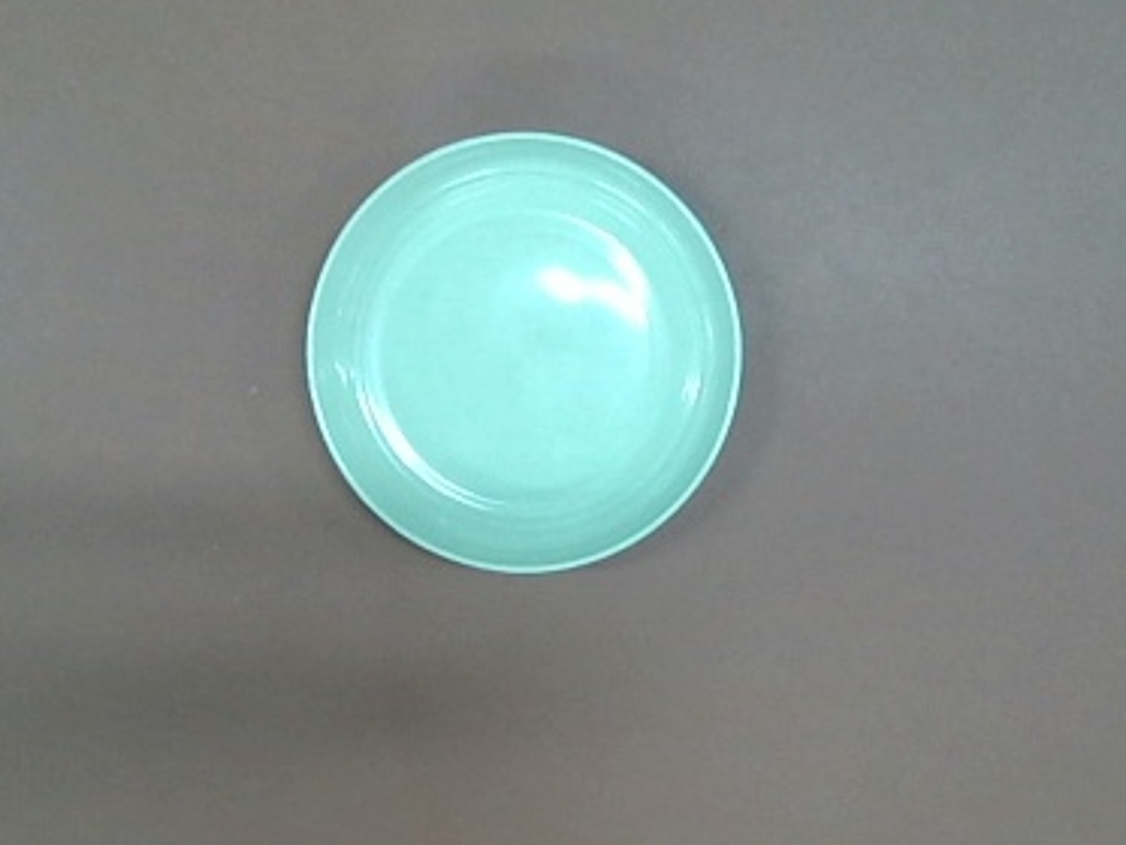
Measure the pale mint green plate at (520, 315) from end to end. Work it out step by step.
Actual size ≈ 20.0 cm
Edges: (525, 134), (525, 571)
Apparent size = 571 − 134 = 437 px
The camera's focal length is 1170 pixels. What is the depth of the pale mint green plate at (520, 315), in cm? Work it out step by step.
Depth = focal length × actual size / apparent size = 1170 × 20.0 / 437 = 53.5 cm
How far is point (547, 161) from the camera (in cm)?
53.2
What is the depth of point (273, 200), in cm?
54.7
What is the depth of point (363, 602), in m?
0.580
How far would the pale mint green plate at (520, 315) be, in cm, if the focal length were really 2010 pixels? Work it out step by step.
Depth = focal length × actual size / apparent size = 2010 × 20.0 / 437 = 92.0 cm
